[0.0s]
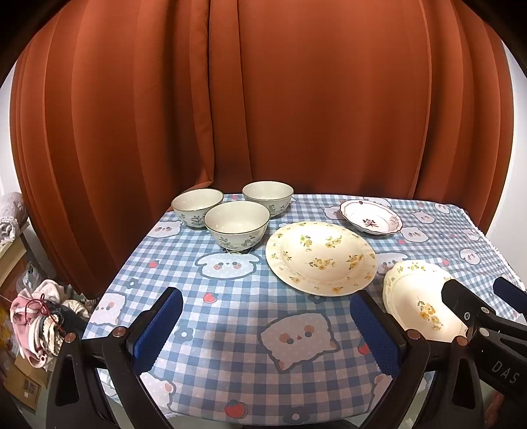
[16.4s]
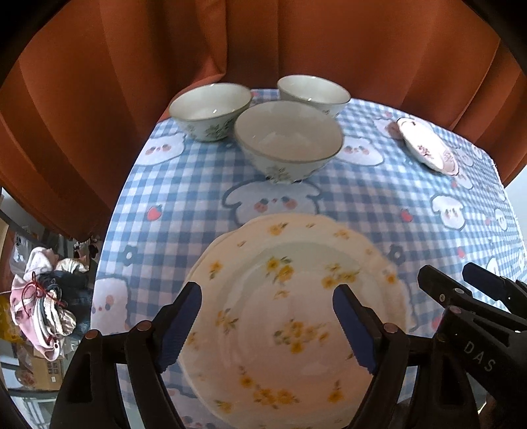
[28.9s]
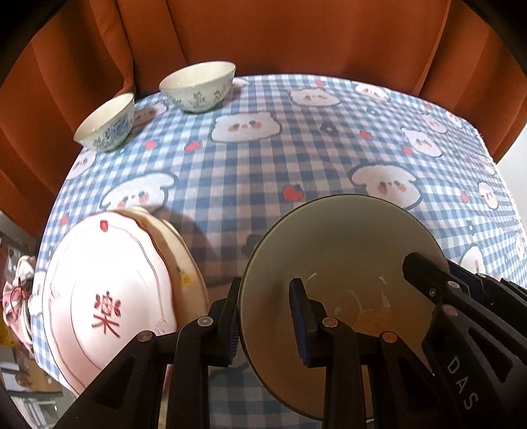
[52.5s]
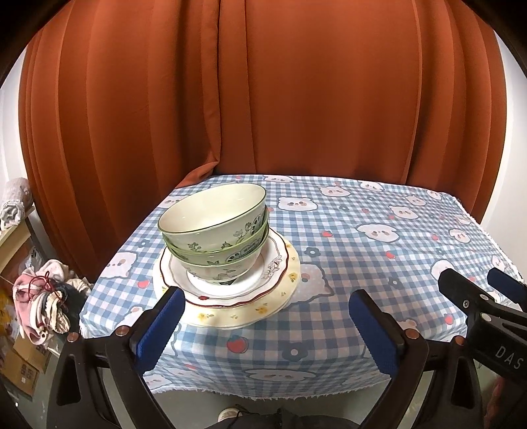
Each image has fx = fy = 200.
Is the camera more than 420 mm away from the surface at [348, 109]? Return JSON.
{"result": true}
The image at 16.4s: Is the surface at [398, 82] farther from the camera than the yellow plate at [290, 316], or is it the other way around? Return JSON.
{"result": "surface at [398, 82]"}
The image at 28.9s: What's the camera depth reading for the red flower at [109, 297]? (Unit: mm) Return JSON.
{"result_mm": 133}
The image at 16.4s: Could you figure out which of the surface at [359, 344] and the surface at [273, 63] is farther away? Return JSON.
{"result": "surface at [273, 63]"}
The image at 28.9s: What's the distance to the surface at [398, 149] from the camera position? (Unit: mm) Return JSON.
{"result_mm": 255}
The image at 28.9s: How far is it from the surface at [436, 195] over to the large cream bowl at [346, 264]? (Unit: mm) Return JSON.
{"result_mm": 228}
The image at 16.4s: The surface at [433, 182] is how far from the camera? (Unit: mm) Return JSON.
{"result_mm": 282}
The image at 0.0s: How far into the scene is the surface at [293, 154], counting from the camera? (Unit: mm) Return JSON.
{"result_mm": 557}
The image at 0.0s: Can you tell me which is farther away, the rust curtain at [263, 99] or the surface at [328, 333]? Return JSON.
{"result": "rust curtain at [263, 99]"}
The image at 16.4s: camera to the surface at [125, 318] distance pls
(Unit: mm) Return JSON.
{"result_mm": 171}
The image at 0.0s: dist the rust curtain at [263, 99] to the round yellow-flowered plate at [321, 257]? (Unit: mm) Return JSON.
{"result_mm": 425}
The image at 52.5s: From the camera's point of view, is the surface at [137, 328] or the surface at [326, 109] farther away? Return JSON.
{"result": "surface at [326, 109]"}
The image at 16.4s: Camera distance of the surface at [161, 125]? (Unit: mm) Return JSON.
{"result_mm": 319}
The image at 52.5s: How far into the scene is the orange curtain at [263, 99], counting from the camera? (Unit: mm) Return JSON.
{"result_mm": 517}
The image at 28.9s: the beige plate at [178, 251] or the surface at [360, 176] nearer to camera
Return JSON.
{"result": "beige plate at [178, 251]"}
